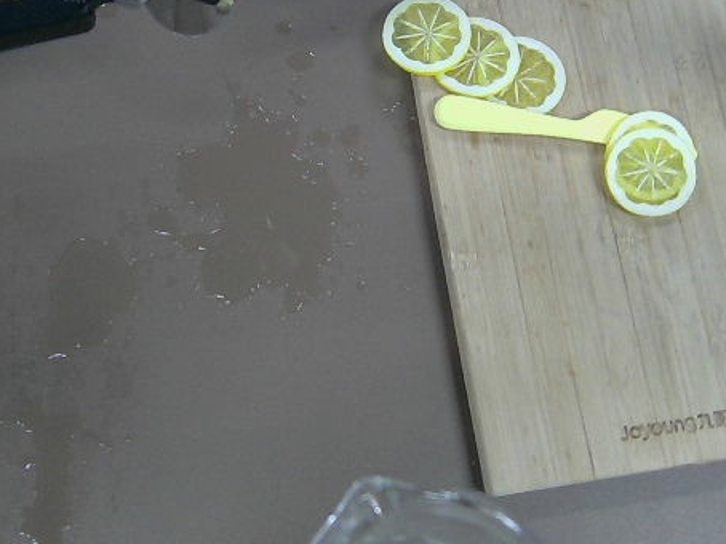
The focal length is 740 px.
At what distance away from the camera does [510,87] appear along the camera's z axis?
0.484m

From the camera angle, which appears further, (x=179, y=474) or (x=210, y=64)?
(x=210, y=64)

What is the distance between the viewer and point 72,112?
49.0cm

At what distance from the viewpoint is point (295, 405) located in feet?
1.509

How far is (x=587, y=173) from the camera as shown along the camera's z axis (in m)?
0.480

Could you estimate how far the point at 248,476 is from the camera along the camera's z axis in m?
0.450

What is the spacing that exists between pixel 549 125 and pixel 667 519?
25.6 cm

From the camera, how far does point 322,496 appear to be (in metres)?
0.450

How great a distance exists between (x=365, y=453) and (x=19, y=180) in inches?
11.17

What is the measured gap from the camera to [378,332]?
471 mm

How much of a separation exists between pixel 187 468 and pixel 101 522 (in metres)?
0.058

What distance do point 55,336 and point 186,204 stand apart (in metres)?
0.116

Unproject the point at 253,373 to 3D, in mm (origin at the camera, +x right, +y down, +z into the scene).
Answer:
(-68, 63, 463)

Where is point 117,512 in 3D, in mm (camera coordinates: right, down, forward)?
(-146, 144, 442)

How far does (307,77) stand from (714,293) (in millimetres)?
300

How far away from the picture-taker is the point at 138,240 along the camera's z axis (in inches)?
18.72

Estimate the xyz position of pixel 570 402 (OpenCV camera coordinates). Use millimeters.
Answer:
(126, 79, 452)

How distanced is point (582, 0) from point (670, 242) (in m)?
0.176

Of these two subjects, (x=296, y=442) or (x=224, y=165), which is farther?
(x=224, y=165)

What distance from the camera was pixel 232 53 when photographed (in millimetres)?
504

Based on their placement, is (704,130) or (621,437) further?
(704,130)
